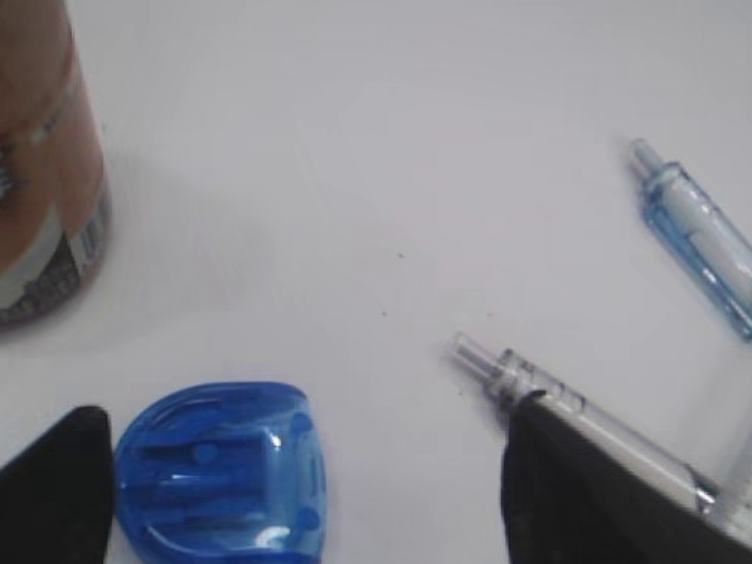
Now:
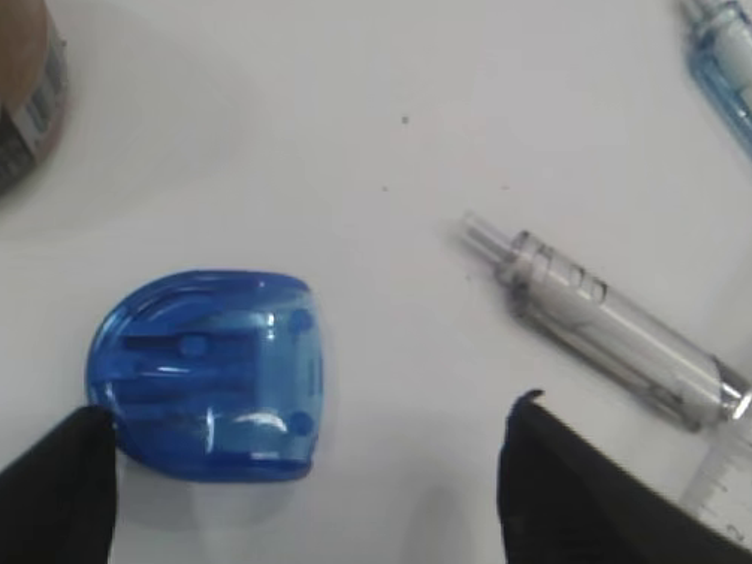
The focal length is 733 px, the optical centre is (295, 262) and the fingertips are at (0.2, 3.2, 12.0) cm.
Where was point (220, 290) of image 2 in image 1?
[228, 401]
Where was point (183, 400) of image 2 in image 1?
[197, 504]
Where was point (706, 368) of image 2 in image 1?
[681, 476]
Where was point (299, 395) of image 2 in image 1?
[304, 494]
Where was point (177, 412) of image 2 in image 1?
[192, 515]
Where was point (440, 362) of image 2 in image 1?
[435, 469]
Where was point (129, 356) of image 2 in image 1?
[147, 465]
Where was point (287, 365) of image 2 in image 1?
[292, 466]
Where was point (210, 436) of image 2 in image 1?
[222, 535]
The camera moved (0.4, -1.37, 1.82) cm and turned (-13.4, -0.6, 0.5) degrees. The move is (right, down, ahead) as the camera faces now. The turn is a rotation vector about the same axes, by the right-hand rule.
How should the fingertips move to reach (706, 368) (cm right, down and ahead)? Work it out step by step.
Match in image 1: (681, 476)
Lens distortion: small
With the camera's turn undone = (681, 476) rotated by (13.4, 0.6, -0.5) degrees = (677, 296)
Shift in y = 296 - 368 = -72 px
Pixels from centre = 296 - 262 = 34 px
Depth = (focal length * move down - pixels from centre * move ahead) / shift = (733 * (-1.37) - 34 * 1.82) / (-72) = (-1004.21 - 61.88) / (-72) = -1066.09 / (-72) = 14.8 cm
Right of the camera = (x - centre x) * depth / focal length = (706 - 295) * 14.8 / 733 = 8.3 cm
Down from the camera = (y - centre y) * depth / focal length = (368 - 262) * 14.8 / 733 = 2.1 cm
Offset = (right, down, depth) - fingertips = (8.3, 2.1, 14.8) - (0.2, 3.2, 12.0) = (8.1, -1.1, 2.8) cm
Between the fingers? no
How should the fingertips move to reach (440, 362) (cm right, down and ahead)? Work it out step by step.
Match in image 1: (435, 469)
Lens distortion: small
With the camera's turn undone = (435, 469) rotated by (13.4, 0.6, -0.5) degrees = (439, 291)
Shift in y = 291 - 362 = -71 px
Pixels from centre = 291 - 262 = 29 px
Depth = (focal length * move down - pixels from centre * move ahead) / shift = (733 * (-1.37) - 29 * 1.82) / (-71) = (-1004.21 - 52.78) / (-71) = -1056.99 / (-71) = 14.9 cm
Right of the camera = (x - centre x) * depth / focal length = (440 - 295) * 14.9 / 733 = 2.9 cm
Down from the camera = (y - centre y) * depth / focal length = (362 - 262) * 14.9 / 733 = 2.0 cm
Offset = (right, down, depth) - fingertips = (2.9, 2.0, 14.9) - (0.2, 3.2, 12.0) = (2.7, -1.2, 2.9) cm
Between the fingers? no
